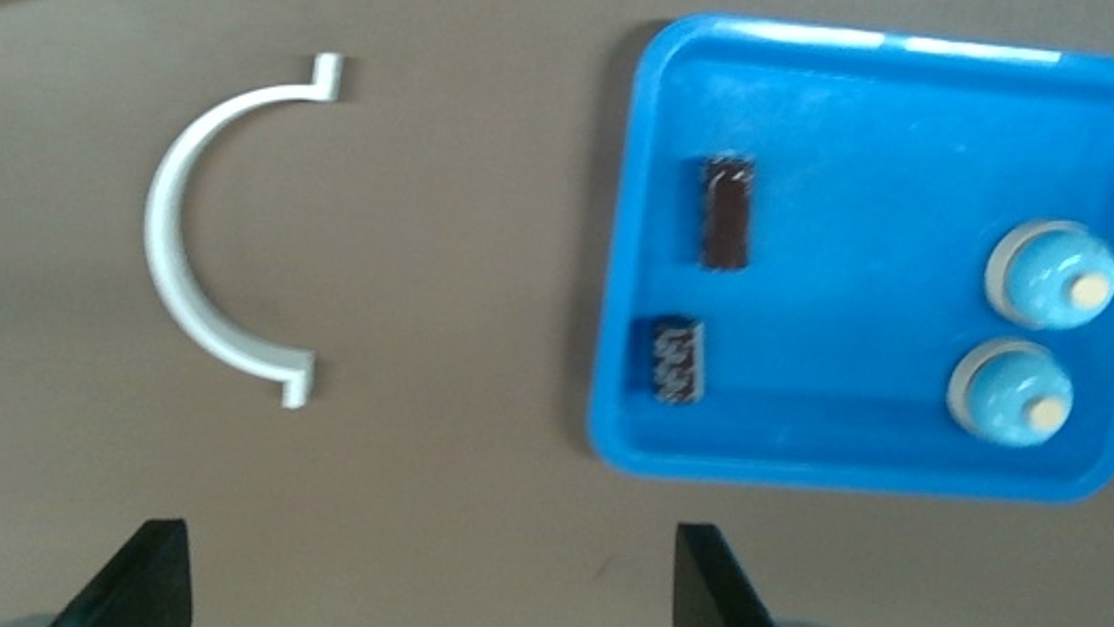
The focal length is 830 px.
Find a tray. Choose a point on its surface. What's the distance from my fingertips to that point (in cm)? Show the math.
Where the fingertips would meet: at (431, 567), depth ≈ 16.4 cm
Tray: at (817, 458), depth ≈ 49.5 cm
Ahead = object depth - fingertip depth = 49.5 - 16.4 = 33.1 cm
Right of the fingertips ≈ 21.2 cm
Down from the fingertips ≈ 6.0 cm
Total distance = sqrt(ahead^2 + right^2 + down^2) = sqrt(33.1^2 + 21.2^2 + 6.0^2) = 39.8 cm
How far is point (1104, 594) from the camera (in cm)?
55.5
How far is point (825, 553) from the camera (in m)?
0.538
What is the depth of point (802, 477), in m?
0.491
